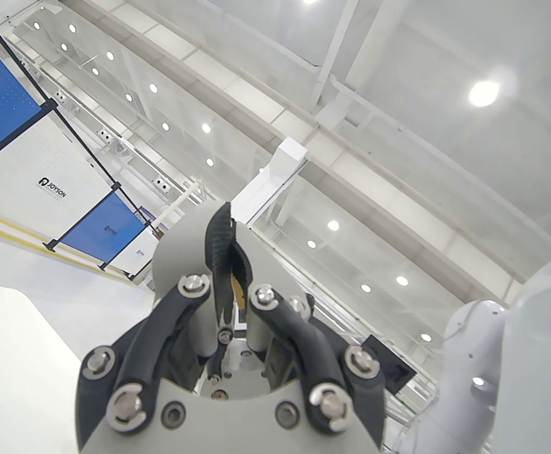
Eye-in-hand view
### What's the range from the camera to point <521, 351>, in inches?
12.1in.

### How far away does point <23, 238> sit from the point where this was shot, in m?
2.139m.

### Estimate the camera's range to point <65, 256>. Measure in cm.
276.7cm.

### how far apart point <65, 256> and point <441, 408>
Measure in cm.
354.8cm.

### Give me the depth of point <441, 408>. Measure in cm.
45.5cm.

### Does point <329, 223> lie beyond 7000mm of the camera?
Nope.

